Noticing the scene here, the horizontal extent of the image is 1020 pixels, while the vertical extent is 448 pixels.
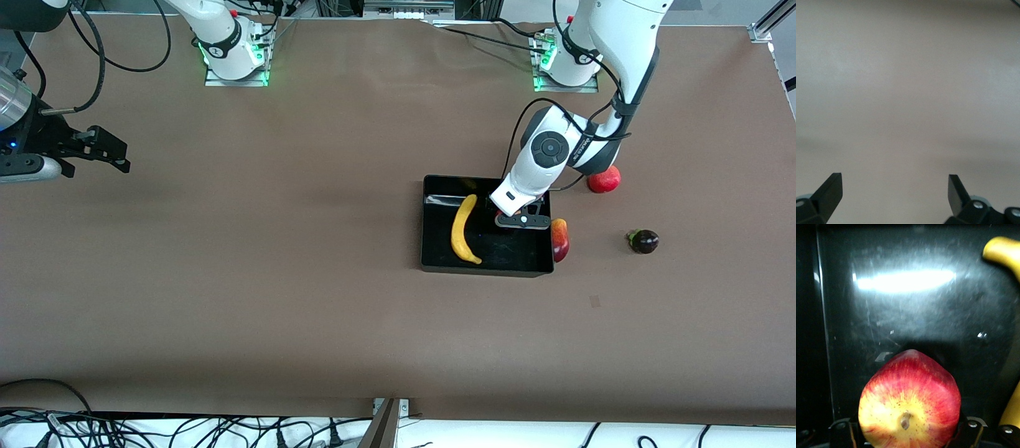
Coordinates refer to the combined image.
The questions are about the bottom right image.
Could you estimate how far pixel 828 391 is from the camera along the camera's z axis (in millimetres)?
180

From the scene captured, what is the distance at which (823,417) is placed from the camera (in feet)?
0.570

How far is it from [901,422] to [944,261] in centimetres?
13.4

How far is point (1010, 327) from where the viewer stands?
0.161 meters

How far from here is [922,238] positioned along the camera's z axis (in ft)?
0.523

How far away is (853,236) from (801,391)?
13.8cm

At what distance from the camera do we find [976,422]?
4.28 inches

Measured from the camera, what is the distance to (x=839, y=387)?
182 mm

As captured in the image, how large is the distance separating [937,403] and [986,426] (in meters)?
0.039

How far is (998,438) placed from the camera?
0.318ft

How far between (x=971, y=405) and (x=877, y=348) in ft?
0.354

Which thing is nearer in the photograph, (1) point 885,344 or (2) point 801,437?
(2) point 801,437

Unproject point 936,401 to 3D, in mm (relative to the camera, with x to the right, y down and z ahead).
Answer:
(16, 37, 102)

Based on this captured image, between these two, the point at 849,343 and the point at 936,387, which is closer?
the point at 936,387

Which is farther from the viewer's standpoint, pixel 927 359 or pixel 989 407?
pixel 989 407

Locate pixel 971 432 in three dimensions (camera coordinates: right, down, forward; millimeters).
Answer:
(37, 56, 101)

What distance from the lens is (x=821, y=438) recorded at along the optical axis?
0.366 ft

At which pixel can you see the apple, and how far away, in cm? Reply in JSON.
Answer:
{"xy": [910, 403], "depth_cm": 10.3}
